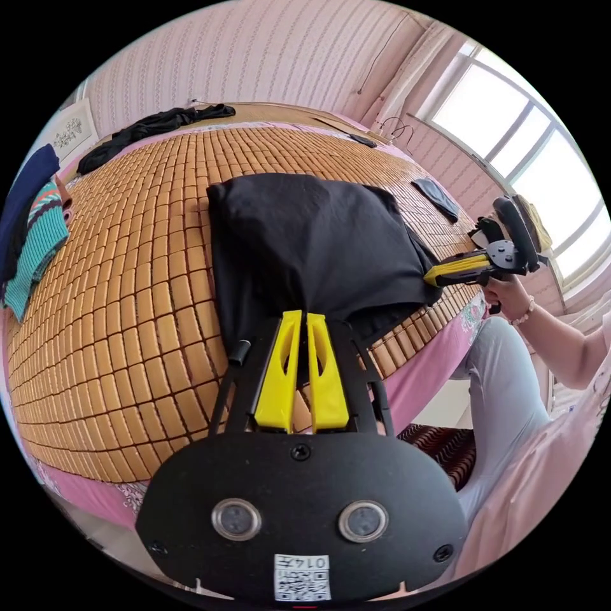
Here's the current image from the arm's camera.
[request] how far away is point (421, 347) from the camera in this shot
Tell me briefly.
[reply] The distance from the camera to point (421, 347) is 10 in.
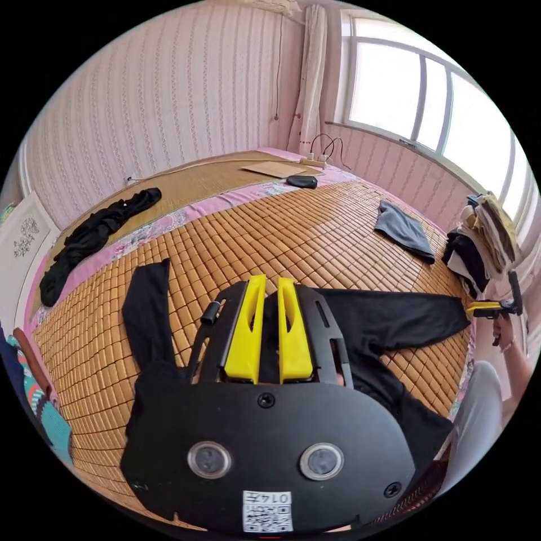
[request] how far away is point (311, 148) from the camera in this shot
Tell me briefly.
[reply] The distance from the camera to point (311, 148) is 57 in.
